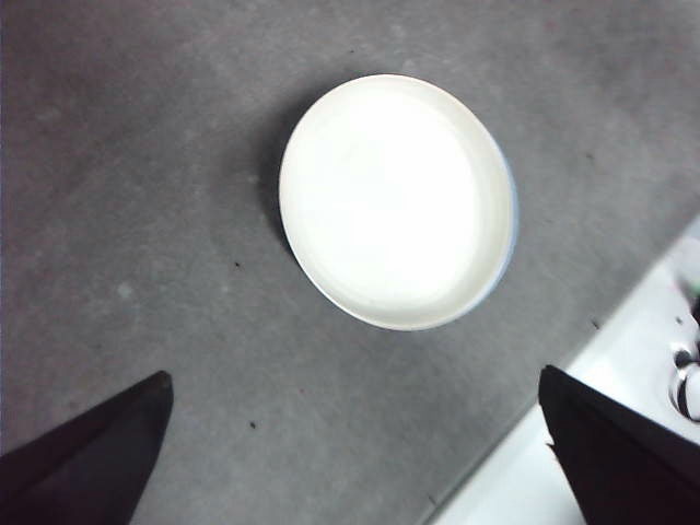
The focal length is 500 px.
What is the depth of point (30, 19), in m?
0.36
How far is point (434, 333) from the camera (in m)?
0.42
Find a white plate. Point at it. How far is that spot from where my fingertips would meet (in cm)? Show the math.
Where the fingertips would meet: at (362, 382), depth ≈ 12.3 cm
White plate: at (397, 194), depth ≈ 41.4 cm
Forward = object depth − fingertip depth = 41.4 − 12.3 = 29.1 cm
Right of the fingertips ≈ 3.2 cm
Down from the fingertips ≈ -8.7 cm
Straight-line distance = √(forward² + right² + down²) = √(29.1² + 3.2² + (-8.7)²) = 30.5 cm
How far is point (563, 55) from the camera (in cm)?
49.1
